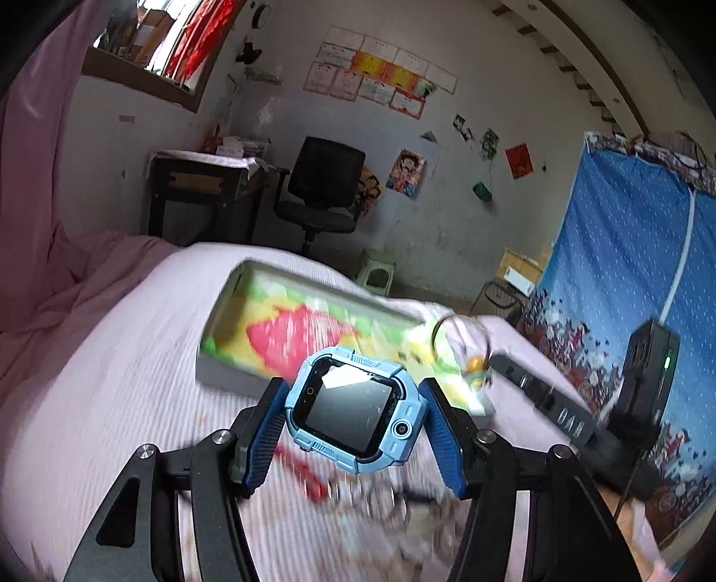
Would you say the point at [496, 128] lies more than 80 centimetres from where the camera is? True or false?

true

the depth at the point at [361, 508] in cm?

16.9 centimetres

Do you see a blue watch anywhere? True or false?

true

